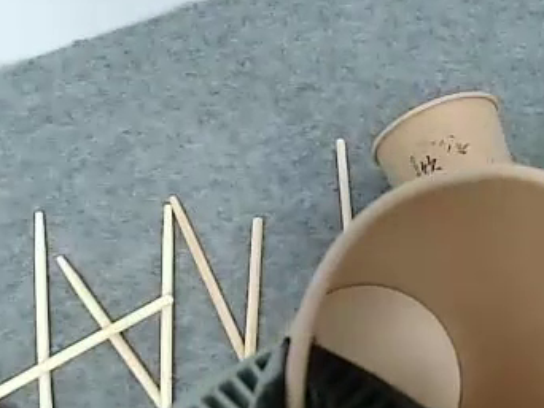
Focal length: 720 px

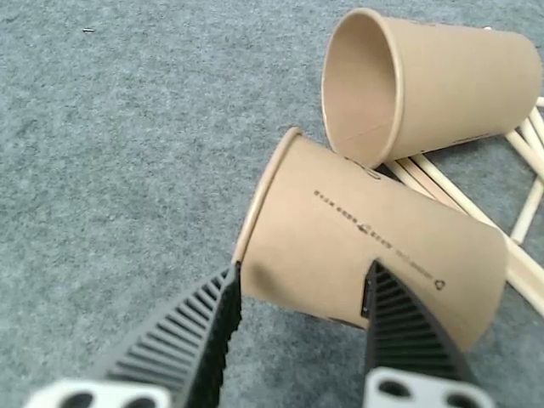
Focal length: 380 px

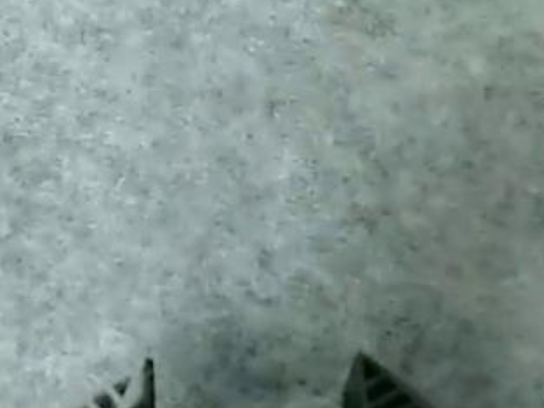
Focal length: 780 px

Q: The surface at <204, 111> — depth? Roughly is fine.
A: The depth at the surface at <204, 111> is 0.17 m.
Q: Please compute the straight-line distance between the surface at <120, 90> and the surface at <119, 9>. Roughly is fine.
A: Straight-line distance, the surface at <120, 90> to the surface at <119, 9>: 0.02 m.
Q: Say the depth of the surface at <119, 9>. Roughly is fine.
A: The range from the camera to the surface at <119, 9> is 0.18 m.
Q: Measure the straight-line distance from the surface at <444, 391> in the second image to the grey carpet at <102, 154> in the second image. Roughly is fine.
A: The segment joining the surface at <444, 391> in the second image and the grey carpet at <102, 154> in the second image has a length of 0.21 m.
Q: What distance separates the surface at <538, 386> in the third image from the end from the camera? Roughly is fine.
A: The camera is separated from the surface at <538, 386> in the third image from the end by 0.15 m.
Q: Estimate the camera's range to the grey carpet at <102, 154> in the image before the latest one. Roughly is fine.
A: The photo places the grey carpet at <102, 154> in the image before the latest one at a depth of 0.22 m.
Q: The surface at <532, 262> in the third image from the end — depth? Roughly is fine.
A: The camera sees the surface at <532, 262> in the third image from the end at a depth of 0.14 m.
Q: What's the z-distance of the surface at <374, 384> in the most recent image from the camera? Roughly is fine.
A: The distance from the camera to the surface at <374, 384> in the most recent image is 0.12 m.
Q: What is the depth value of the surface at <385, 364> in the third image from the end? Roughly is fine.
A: The surface at <385, 364> in the third image from the end lies at roughly 0.18 m from the camera.
